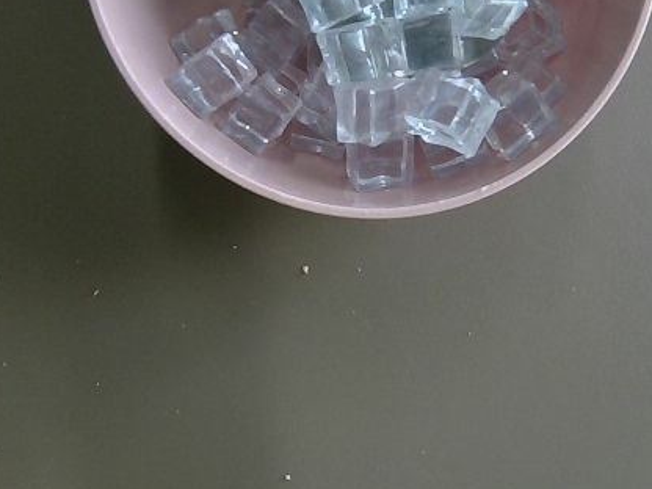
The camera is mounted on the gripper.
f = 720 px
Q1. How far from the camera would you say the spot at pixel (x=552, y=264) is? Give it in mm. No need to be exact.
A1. 342mm.

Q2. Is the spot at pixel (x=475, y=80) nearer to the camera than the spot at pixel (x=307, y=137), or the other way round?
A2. The spot at pixel (x=475, y=80).

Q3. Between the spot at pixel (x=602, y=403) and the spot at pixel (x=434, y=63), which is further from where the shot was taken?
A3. The spot at pixel (x=602, y=403).

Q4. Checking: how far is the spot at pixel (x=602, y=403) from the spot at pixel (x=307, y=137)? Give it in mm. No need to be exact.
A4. 192mm.

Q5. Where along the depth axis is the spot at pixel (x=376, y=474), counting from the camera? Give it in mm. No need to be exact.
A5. 351mm.

